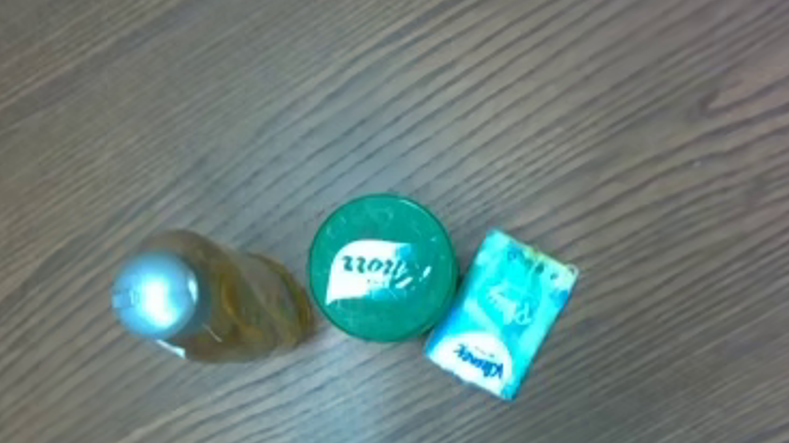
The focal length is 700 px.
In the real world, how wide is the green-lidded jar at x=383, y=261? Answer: The real-world width of the green-lidded jar at x=383, y=261 is close to 64 millimeters.
